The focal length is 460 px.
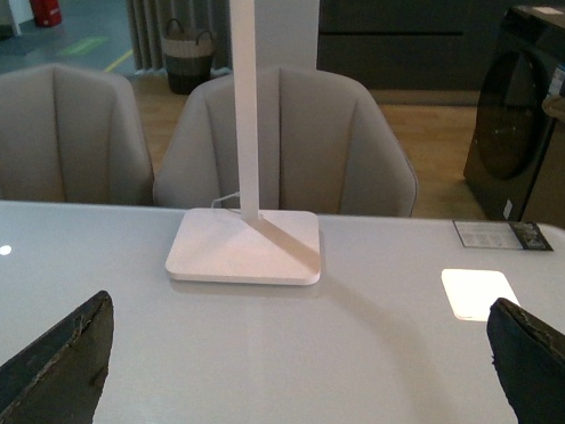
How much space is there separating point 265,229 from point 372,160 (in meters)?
0.302

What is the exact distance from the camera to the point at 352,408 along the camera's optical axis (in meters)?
0.489

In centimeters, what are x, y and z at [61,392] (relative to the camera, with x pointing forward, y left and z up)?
(7.6, 3.8, -3.1)

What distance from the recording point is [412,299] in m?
0.629

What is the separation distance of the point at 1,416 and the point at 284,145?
0.924 m

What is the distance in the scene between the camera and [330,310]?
61.0 cm

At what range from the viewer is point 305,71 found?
0.947m

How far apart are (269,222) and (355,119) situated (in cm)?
31.9

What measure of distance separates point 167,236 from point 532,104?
1.616 meters

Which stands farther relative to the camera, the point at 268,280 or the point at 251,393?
the point at 268,280

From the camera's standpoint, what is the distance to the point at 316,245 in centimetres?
69.0

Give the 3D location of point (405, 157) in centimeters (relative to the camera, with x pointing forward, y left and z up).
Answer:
(88.9, -23.8, 10.5)

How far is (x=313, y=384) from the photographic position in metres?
0.513

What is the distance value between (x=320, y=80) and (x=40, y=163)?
643 millimetres

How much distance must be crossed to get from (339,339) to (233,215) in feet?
0.927

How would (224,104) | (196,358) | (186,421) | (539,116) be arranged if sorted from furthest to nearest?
(539,116), (224,104), (196,358), (186,421)

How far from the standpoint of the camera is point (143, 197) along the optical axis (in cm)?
92.0

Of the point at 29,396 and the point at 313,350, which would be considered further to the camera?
the point at 313,350

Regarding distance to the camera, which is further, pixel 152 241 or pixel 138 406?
pixel 152 241

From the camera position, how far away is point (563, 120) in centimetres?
153.2

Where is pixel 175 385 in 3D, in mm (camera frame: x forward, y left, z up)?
(506, 121, -196)

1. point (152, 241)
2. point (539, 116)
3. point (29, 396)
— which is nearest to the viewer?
point (29, 396)

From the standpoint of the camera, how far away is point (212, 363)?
0.534 meters
